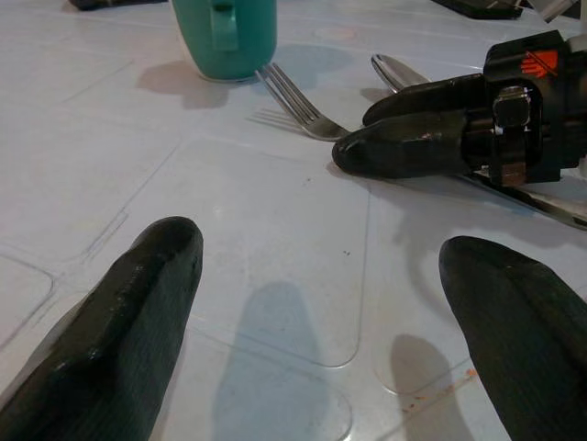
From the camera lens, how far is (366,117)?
224 mm

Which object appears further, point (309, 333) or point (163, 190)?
point (163, 190)

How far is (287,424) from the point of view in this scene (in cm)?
10.4

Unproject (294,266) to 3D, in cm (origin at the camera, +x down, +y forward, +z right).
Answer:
(1.9, 14.8, 0.0)

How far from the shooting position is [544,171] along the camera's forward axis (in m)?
0.162

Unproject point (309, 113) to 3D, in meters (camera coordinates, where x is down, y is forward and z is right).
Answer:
(-0.070, 0.246, 0.009)

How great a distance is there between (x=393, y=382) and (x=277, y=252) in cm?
6.6

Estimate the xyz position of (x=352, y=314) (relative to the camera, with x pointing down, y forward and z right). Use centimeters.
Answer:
(3.4, 13.2, 2.0)

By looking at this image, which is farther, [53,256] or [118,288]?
[53,256]

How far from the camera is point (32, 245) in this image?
15.2cm

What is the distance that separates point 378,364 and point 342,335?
0.048 ft

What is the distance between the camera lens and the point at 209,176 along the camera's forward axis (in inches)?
7.57

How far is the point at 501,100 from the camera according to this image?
14.6cm

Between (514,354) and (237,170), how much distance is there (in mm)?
155

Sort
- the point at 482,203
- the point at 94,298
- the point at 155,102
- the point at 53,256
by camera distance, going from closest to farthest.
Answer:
the point at 94,298
the point at 53,256
the point at 482,203
the point at 155,102

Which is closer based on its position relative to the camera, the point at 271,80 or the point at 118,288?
the point at 118,288

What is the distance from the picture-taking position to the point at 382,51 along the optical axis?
0.354m

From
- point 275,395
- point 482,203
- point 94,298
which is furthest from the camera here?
point 482,203

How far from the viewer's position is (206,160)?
0.203 m

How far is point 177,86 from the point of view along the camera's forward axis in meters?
0.278

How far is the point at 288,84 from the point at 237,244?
171mm

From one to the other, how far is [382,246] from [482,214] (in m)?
0.053

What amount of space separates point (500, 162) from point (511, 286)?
108 mm
